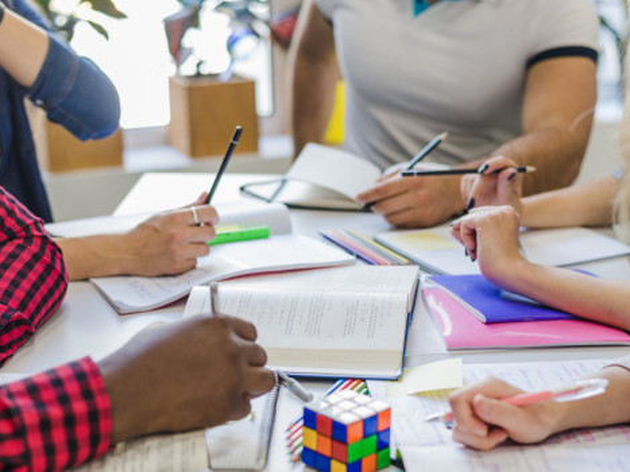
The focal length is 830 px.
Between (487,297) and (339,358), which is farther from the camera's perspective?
(487,297)

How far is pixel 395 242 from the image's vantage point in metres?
1.41

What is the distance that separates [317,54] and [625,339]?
5.02 feet

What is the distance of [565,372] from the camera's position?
909 millimetres

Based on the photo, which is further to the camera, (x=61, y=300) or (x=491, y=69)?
(x=491, y=69)

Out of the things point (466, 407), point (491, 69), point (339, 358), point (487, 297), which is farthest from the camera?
point (491, 69)

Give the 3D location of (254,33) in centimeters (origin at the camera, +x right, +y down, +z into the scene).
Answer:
(-20, -66, 271)

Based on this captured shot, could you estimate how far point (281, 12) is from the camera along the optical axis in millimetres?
2869

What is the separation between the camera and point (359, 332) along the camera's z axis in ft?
3.23

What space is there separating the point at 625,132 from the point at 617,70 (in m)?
2.19

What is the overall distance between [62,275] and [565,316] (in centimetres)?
68

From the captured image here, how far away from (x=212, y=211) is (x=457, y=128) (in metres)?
0.83

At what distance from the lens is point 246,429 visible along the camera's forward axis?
80 centimetres

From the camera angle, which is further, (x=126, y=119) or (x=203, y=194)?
(x=126, y=119)

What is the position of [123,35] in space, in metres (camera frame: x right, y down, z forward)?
(-0.64, -0.67, 2.80)

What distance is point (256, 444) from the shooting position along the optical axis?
775 millimetres

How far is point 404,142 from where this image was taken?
1.99 metres

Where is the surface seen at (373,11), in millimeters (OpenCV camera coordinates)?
(136, -525, 1930)

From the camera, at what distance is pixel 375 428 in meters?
0.73

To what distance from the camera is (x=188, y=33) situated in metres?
2.69

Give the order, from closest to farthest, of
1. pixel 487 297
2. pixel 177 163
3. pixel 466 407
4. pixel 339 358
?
pixel 466 407, pixel 339 358, pixel 487 297, pixel 177 163

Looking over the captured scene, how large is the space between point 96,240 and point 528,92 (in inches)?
39.8

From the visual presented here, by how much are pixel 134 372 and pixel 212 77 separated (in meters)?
2.08
